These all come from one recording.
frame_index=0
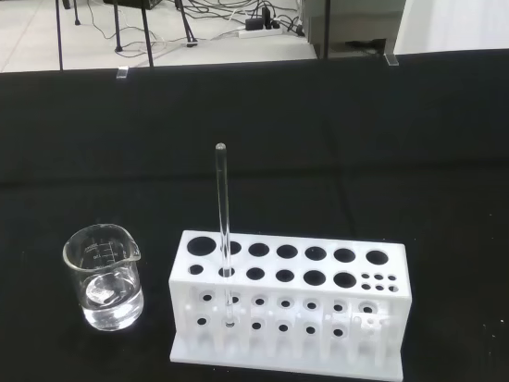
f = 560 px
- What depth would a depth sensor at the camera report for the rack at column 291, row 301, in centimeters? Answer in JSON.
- {"answer_cm": 53.2}
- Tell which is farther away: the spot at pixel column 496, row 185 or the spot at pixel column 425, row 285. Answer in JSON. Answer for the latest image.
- {"answer": "spot at pixel column 496, row 185"}
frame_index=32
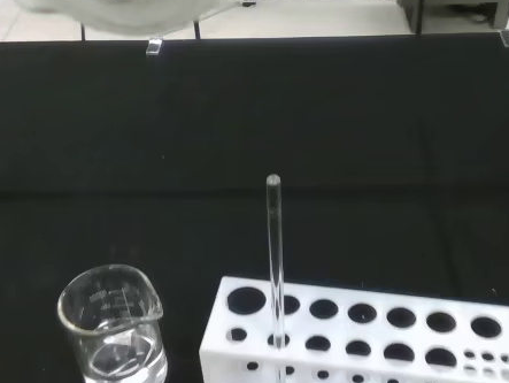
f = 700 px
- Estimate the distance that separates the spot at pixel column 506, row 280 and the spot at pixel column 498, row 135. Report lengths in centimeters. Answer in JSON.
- {"answer_cm": 22.9}
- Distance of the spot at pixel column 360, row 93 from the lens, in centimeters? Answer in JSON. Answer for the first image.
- {"answer_cm": 97.1}
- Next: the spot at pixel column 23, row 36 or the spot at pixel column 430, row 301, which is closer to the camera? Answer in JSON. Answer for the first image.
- {"answer": "spot at pixel column 430, row 301"}
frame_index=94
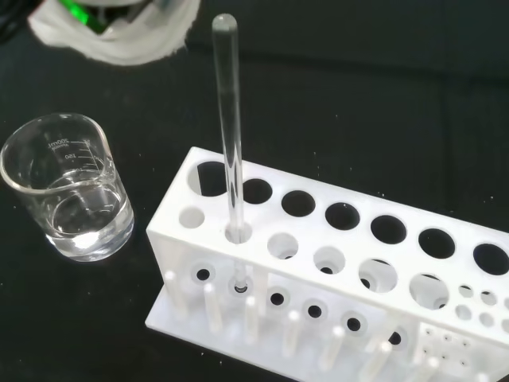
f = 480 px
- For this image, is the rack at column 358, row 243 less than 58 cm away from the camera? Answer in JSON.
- {"answer": true}
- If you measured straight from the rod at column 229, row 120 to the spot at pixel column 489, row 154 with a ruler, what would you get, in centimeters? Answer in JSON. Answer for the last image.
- {"answer_cm": 33.5}
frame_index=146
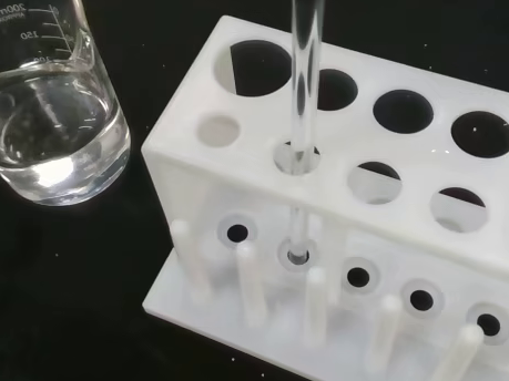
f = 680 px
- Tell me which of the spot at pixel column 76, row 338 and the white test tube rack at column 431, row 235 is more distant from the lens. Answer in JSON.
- {"answer": "spot at pixel column 76, row 338"}
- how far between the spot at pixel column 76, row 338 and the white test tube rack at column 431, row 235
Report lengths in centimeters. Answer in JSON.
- {"answer_cm": 16.6}
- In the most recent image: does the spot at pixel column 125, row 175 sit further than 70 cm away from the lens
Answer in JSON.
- {"answer": false}
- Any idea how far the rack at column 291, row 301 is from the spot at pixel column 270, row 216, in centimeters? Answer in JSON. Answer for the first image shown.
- {"answer_cm": 21.8}
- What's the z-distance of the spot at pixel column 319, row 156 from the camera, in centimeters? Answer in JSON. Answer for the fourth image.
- {"answer_cm": 23.3}
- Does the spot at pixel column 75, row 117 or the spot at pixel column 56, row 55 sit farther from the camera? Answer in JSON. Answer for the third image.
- {"answer": "spot at pixel column 56, row 55"}
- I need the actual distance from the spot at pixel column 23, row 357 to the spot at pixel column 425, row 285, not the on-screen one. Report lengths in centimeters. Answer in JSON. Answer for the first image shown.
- {"answer_cm": 43.8}
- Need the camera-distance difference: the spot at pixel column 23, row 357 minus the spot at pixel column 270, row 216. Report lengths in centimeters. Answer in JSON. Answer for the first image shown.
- {"answer_cm": -15.8}
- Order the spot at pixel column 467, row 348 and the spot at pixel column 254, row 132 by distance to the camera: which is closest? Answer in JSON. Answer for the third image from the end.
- {"answer": "spot at pixel column 467, row 348"}
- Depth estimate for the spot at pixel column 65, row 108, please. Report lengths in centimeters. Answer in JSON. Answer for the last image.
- {"answer_cm": 27.9}
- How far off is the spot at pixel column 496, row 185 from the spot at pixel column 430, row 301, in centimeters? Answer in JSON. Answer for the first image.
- {"answer_cm": 24.1}
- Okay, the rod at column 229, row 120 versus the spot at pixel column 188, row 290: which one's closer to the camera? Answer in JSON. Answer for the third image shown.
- {"answer": "rod at column 229, row 120"}
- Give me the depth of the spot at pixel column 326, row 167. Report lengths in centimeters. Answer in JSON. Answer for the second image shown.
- {"answer_cm": 78.0}
